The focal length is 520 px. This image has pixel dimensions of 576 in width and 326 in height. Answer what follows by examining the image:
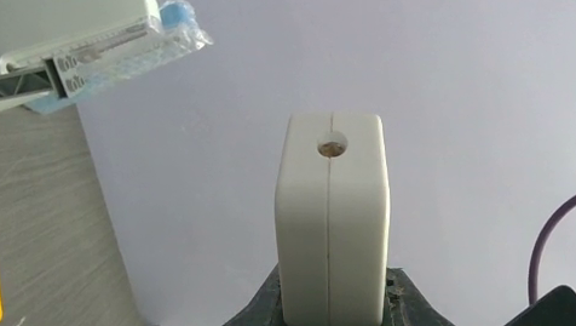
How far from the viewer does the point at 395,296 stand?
11.1 cm

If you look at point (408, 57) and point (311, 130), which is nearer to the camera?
point (311, 130)

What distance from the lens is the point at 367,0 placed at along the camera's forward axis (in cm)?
80.8

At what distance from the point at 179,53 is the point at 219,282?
38.9cm

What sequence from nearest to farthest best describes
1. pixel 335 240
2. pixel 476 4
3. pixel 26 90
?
pixel 335 240 < pixel 26 90 < pixel 476 4

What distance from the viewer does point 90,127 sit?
2.745 ft

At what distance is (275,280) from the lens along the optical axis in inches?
4.90

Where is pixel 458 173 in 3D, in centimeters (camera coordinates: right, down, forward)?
(27.8, 1.8, 83.0)

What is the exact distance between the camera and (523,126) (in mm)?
818

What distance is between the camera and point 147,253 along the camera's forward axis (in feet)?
2.814

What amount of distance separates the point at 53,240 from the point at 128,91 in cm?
27.9

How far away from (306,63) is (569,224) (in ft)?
1.687

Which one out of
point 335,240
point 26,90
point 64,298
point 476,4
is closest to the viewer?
point 335,240

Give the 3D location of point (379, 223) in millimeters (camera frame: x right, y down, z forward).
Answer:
(15, 10, 86)

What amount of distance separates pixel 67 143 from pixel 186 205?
198 millimetres

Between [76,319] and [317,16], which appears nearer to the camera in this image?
[76,319]

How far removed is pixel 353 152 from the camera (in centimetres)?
9.3

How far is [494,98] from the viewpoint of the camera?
815 mm

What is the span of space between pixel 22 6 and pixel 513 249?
2.477 feet

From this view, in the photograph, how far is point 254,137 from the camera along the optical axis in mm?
835

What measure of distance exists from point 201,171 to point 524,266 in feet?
1.839

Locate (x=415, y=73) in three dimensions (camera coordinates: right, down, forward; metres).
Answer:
(0.201, -0.140, 0.816)

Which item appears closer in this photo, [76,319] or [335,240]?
[335,240]
